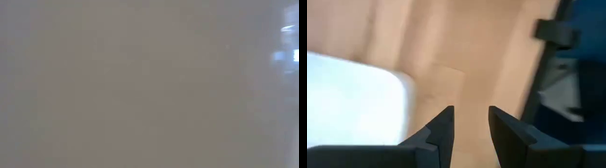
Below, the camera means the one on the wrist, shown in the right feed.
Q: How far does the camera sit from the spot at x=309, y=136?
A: 22.1 cm
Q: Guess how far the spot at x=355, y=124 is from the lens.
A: 22.5 cm
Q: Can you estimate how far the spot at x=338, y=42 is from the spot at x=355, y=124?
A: 11.6 cm
